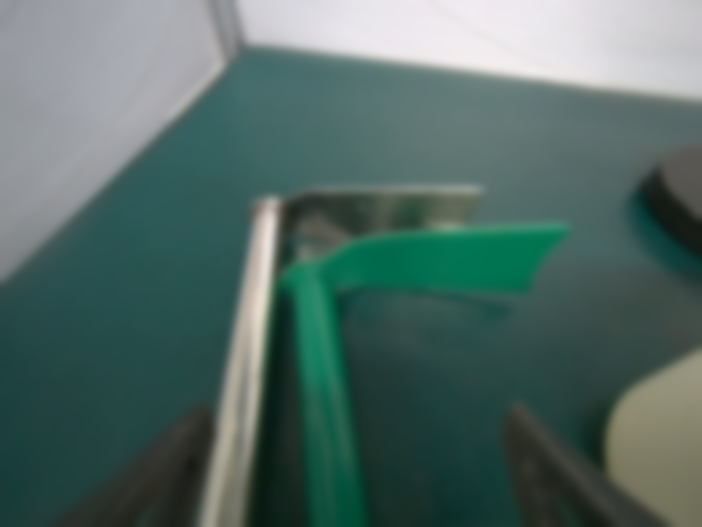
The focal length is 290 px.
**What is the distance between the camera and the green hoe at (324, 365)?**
Roughly 14.0 centimetres.

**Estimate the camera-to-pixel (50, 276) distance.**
Roughly 19.4 centimetres.

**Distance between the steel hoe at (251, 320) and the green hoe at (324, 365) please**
Roughly 4.2 centimetres.

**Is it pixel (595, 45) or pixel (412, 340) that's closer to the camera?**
Pixel (412, 340).

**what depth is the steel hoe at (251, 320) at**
Roughly 14.9 centimetres.

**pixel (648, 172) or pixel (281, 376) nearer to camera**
Pixel (281, 376).

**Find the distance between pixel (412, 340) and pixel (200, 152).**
Roughly 24.0 centimetres.

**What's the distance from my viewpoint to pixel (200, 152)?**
Roughly 26.8 centimetres.

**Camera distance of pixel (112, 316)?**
Roughly 17.7 centimetres.

